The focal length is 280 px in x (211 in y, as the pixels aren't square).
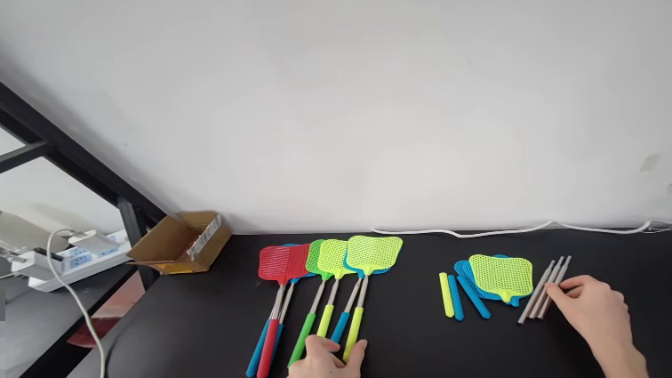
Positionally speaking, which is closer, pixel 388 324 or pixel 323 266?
pixel 388 324

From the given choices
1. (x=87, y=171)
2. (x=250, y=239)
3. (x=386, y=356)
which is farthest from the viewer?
(x=250, y=239)

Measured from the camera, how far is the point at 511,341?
0.33m

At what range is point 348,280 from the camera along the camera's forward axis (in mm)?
478

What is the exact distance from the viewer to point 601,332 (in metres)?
0.24

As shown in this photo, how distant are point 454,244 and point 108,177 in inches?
24.58

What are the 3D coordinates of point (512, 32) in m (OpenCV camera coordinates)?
(0.242, -0.283, 0.385)

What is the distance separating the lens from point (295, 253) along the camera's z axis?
22.32 inches

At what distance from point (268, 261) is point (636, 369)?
1.840 ft

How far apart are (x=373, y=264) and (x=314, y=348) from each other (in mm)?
205

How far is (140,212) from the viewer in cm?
62.5

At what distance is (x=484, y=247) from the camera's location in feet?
1.59

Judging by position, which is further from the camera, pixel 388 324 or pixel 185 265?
pixel 185 265

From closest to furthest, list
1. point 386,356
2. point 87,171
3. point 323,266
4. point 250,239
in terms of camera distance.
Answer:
point 386,356 → point 323,266 → point 87,171 → point 250,239

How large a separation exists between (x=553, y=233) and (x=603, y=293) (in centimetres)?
23.2

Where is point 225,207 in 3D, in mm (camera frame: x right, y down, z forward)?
(-209, 54, 624)

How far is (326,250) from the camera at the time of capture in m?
0.55

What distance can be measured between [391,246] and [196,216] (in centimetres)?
44.0

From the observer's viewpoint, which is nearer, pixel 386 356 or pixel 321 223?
pixel 386 356

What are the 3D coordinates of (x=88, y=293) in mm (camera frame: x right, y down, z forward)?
(-444, 263, 615)

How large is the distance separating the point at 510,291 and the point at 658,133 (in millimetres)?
412

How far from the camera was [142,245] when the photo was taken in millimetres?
603

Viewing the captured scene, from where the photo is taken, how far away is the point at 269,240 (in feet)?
2.33
